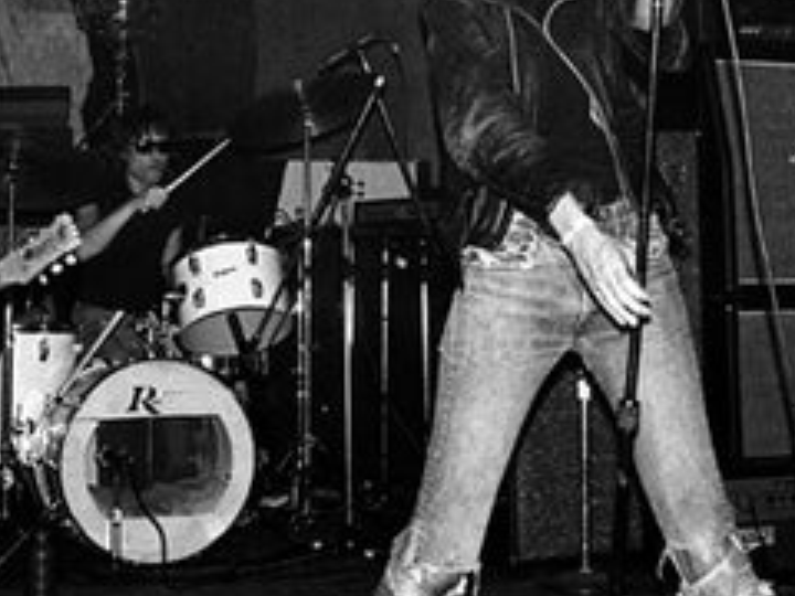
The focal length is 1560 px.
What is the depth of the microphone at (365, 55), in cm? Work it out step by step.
Edge pixels: (321, 61), (401, 60)
True size parallel to the image plane: about 25.7 cm
Size in the image = sqrt((401 - 321)^2 + (61 - 60)^2) = 80 px
Distance from the camera = focal length * true size / size in the image = 1560 * 25.7 / 80 = 501.1 cm
